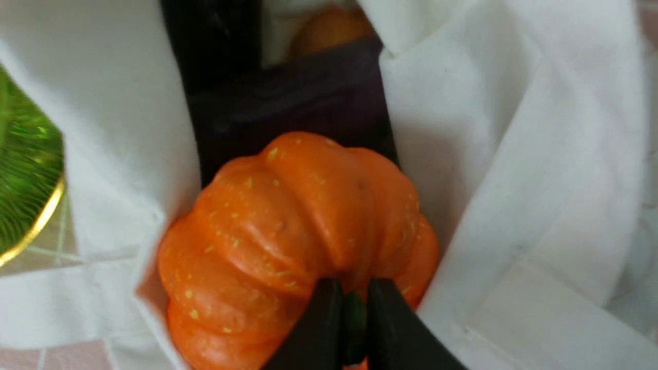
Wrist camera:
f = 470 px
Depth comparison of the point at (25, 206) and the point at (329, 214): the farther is the point at (25, 206).
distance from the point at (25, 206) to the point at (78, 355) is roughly 96 mm
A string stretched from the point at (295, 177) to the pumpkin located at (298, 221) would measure 13 mm.
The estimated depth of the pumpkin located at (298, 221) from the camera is 115 mm.
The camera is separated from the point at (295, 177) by 121 mm.
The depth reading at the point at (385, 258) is 126 mm.
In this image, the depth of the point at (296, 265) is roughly 112 mm.
